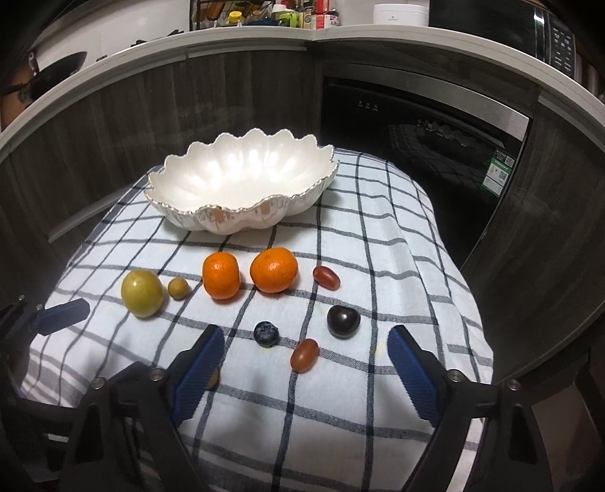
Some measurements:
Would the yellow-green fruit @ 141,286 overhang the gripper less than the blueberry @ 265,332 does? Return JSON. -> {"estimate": "no"}
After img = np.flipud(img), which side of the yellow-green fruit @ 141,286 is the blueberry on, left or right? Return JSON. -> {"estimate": "right"}
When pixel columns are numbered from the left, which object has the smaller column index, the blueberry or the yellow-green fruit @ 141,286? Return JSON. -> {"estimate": "the yellow-green fruit"}
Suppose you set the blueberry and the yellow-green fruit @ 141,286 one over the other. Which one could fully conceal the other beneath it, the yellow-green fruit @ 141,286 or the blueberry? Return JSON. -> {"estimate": "the yellow-green fruit"}
